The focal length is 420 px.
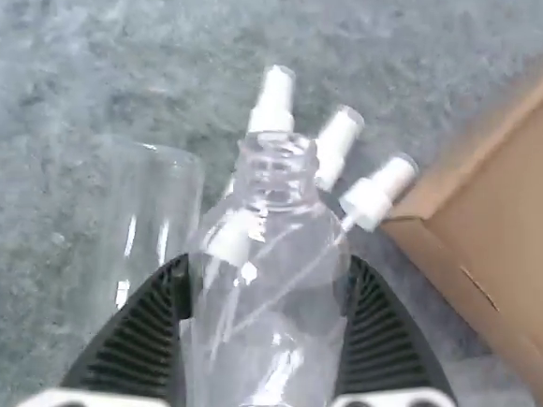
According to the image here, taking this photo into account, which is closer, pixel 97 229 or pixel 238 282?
pixel 238 282

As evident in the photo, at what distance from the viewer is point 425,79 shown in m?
0.249

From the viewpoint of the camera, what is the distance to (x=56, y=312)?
0.702ft

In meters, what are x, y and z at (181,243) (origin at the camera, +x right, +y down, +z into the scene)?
(-0.047, 0.021, 0.222)

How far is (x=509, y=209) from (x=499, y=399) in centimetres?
10.7

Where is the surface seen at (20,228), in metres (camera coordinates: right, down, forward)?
(-0.125, 0.013, 0.216)

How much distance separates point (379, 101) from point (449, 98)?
0.044 meters

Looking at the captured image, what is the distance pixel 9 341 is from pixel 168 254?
0.280ft

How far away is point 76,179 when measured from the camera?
8.71 inches

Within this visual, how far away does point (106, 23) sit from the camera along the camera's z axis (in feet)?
0.757

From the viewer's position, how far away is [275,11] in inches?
9.43

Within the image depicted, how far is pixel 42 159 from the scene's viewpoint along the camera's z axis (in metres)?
0.221

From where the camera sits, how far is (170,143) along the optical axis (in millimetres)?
228

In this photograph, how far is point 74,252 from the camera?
218 mm

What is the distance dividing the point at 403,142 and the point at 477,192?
0.054m

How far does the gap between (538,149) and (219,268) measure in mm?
226

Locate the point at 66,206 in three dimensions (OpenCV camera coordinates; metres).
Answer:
(-0.104, 0.001, 0.220)

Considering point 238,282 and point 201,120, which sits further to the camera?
point 201,120

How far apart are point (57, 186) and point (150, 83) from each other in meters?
0.072

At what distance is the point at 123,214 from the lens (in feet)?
0.727

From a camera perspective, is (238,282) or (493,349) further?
(493,349)
